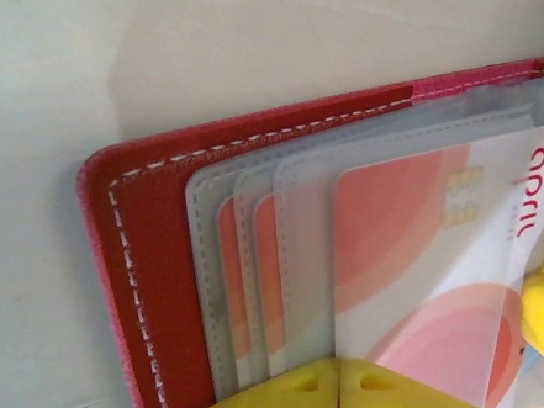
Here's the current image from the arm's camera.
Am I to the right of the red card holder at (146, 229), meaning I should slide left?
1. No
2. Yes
2. Yes
